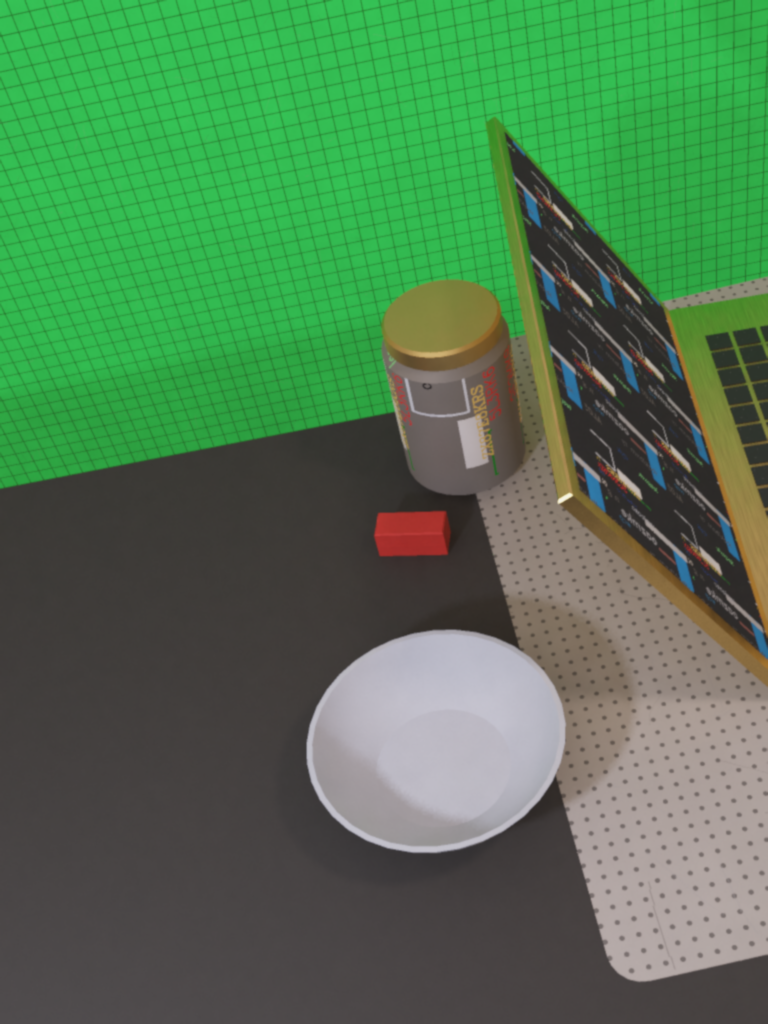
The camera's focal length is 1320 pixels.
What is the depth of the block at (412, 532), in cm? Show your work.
Real size ≈ 4.7 cm
Opposite edges: (375, 534), (449, 532)
Apparent size = √((449 − 375)² + (534 − 532)²) = 74 px
Depth = focal length × real size / apparent size = 1320 × 4.7 / 74 = 83.8 cm
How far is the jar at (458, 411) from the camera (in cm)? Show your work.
Real size ≈ 14.0 cm
Opposite edges: (433, 281), (475, 492)
Apparent size = √((475 − 433)² + (492 − 281)²) = 215 px
Depth = focal length × real size / apparent size = 1320 × 14.0 / 215 = 86.0 cm
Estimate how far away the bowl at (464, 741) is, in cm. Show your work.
Real size ≈ 14.0 cm
Opposite edges: (307, 741), (564, 741)
Apparent size = 564 − 307 = 257 px
Depth = focal length × real size / apparent size = 1320 × 14.0 / 257 = 71.9 cm
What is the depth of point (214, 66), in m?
1.131
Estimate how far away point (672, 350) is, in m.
0.899
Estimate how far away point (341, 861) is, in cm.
71.1
